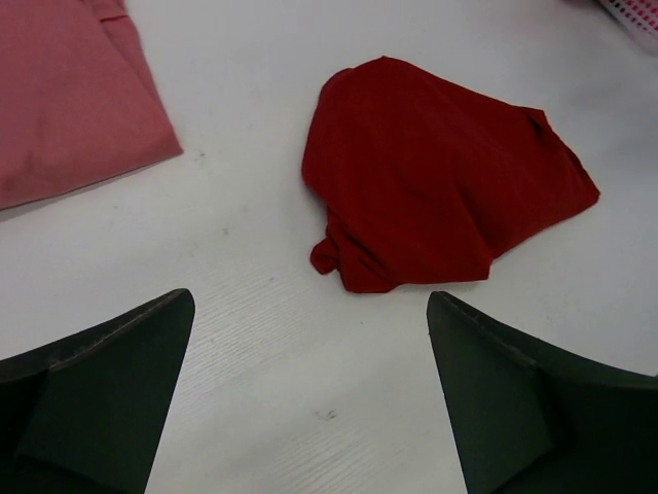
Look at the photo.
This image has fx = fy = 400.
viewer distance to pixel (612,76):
55.0 cm
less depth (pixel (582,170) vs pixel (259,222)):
pixel (259,222)
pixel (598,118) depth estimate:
51.8 cm
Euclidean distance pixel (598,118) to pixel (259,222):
46.4 cm
